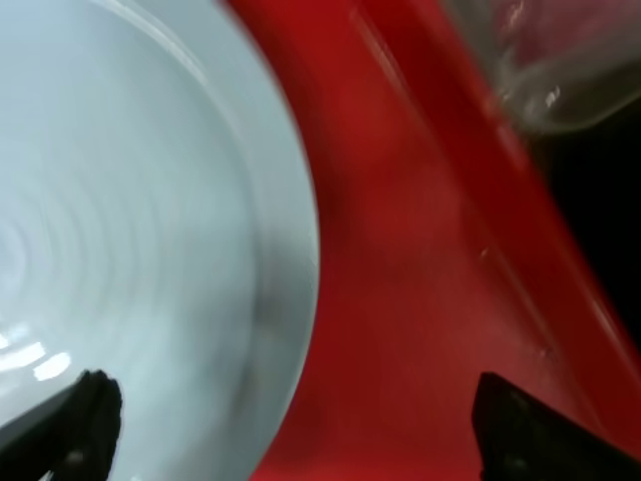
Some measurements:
Which would the camera see as farther away: the surface at (48, 217) or the surface at (350, 156)? Answer: The surface at (350, 156).
Which would the camera see as farther away: the surface at (546, 433) or the surface at (179, 436)? Answer: The surface at (179, 436).
Determine whether the surface at (51, 368) is positioned at a distance of less than 2 inches from the camera. (Y/N) Answer: N.
What's the camera's distance to the surface at (142, 72)? In inches, please. Roughly is fine. Answer: 5 inches.
So how far away from us is the surface at (135, 146) in this picture? In inches, please. Roughly is fine. Answer: 5 inches.
